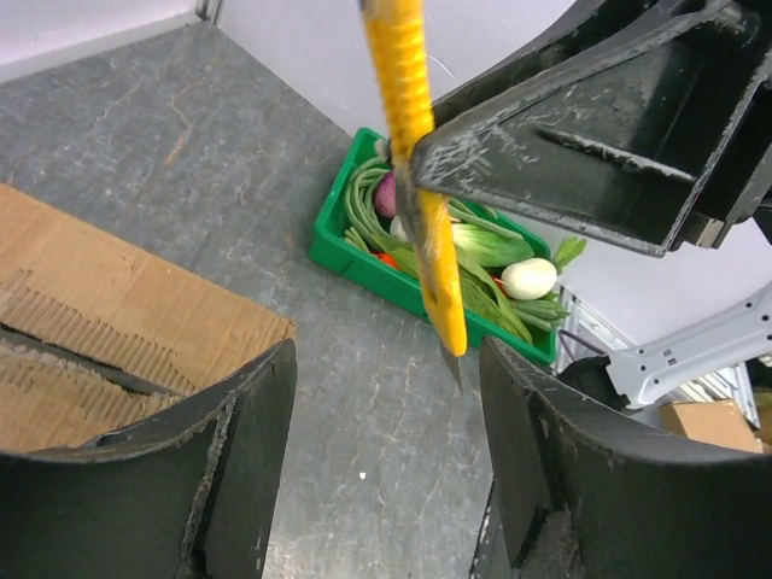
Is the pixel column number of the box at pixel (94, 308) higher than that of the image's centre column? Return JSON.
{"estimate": "no"}

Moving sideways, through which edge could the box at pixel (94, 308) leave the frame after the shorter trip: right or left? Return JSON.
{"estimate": "left"}

